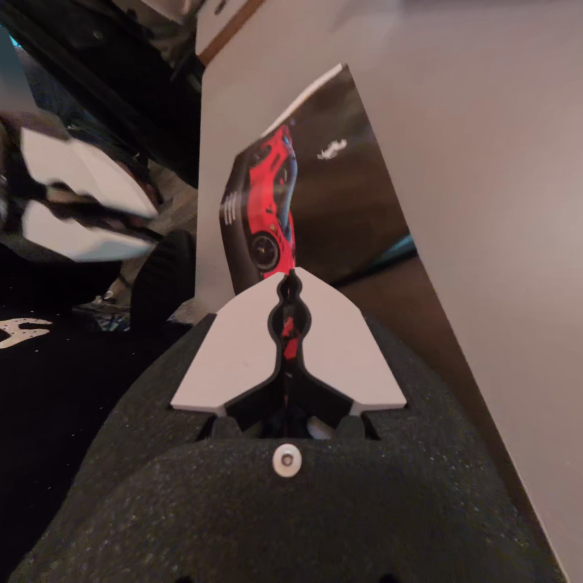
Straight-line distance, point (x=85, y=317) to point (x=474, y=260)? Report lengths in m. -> 0.453
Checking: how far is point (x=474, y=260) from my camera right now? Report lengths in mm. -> 124
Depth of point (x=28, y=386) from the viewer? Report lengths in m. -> 0.203
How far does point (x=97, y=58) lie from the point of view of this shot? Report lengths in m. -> 0.595
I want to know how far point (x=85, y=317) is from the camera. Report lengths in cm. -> 35.1
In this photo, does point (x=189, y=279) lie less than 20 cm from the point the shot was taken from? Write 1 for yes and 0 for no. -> 0
